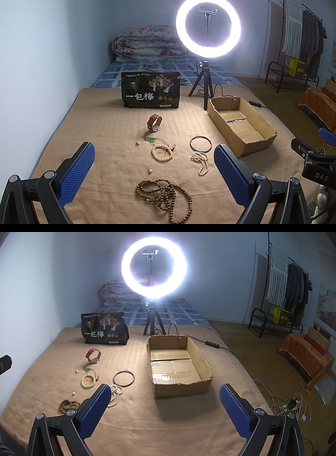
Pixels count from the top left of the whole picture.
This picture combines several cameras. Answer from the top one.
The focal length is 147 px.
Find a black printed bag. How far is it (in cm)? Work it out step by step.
Pixel: (150, 94)
Edges: (120, 89), (179, 90)
Apparent size = sqrt((179 - 120)^2 + (90 - 89)^2) = 59 px
Real size ≈ 23.8 cm
Depth = focal length * real size / apparent size = 147 * 23.8 / 59 = 59.3 cm
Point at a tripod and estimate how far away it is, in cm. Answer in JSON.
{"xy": [208, 26], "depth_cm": 48.8}
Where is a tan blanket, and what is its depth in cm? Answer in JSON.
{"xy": [109, 133], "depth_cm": 46.8}
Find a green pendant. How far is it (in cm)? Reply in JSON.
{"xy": [151, 140], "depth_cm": 44.8}
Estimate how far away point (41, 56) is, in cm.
38.4
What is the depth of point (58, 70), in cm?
50.0
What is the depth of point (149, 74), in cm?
56.5
